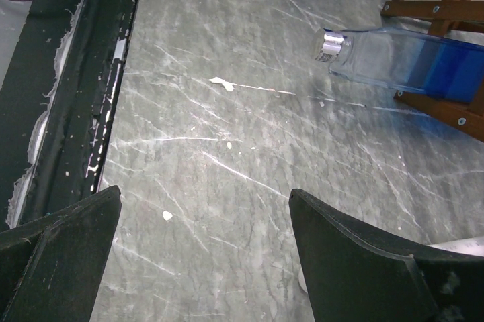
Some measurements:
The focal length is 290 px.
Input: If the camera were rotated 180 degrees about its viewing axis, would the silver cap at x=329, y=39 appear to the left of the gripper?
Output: Yes
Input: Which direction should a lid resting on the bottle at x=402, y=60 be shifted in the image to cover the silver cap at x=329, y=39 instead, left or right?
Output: Left
